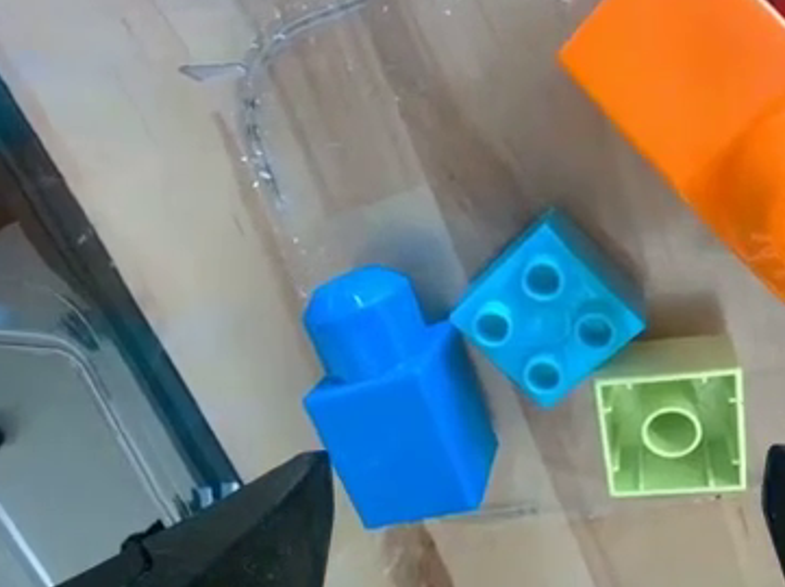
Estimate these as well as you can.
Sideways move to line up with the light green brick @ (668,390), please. right: 2.8cm
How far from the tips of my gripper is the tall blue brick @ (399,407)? approximately 6.4cm
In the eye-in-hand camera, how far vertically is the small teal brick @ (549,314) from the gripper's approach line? up: 1.1cm
